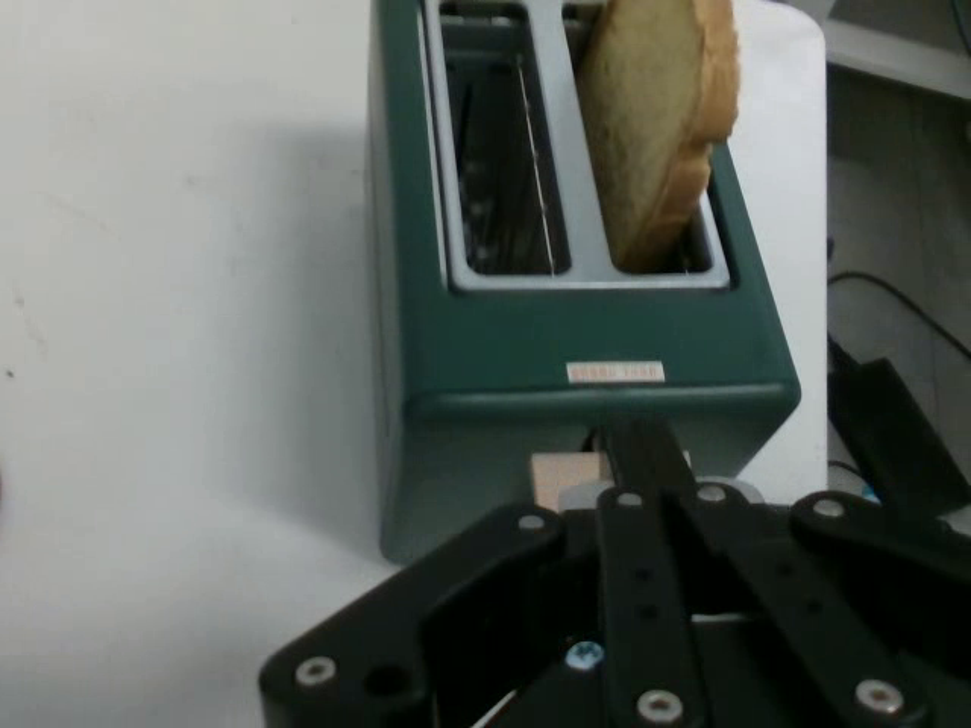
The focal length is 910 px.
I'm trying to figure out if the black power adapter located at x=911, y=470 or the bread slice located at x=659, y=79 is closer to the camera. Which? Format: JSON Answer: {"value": "bread slice"}
